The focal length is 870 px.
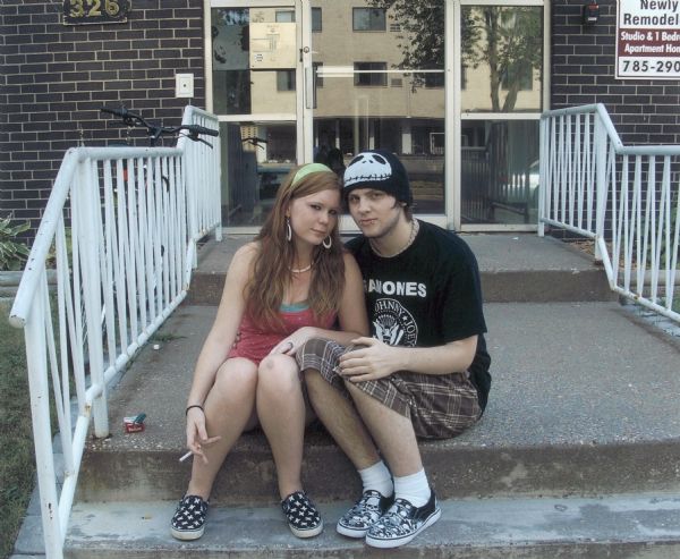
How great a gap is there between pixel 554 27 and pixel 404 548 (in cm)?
483

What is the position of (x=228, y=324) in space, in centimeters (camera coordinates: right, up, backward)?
(-36, -15, -282)

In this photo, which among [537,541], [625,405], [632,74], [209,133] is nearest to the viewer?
[537,541]

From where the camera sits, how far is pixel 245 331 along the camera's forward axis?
2926 millimetres

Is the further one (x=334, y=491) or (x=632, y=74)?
(x=632, y=74)

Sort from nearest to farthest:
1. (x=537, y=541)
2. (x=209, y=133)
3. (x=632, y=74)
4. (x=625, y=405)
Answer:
(x=537, y=541) < (x=625, y=405) < (x=209, y=133) < (x=632, y=74)

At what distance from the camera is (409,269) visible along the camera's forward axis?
2.82 meters

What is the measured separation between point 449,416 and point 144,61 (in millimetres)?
4468

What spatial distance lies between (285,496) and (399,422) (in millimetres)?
445

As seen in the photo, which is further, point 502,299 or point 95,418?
point 502,299

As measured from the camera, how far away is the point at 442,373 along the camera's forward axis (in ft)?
9.06

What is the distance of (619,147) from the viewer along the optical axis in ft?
15.3

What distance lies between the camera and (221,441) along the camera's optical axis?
8.73 feet

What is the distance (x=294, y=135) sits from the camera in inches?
260

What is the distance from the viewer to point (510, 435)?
294cm

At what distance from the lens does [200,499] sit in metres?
2.70

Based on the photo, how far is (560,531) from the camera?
8.72 ft

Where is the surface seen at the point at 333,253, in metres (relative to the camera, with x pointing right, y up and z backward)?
(-0.02, 0.09, -2.88)

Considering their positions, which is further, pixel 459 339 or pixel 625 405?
pixel 625 405

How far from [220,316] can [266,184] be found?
3935 millimetres

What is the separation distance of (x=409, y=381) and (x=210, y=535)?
772 mm

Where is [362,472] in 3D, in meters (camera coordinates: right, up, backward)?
(0.07, -0.60, -2.73)

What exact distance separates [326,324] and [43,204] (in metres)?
4.38
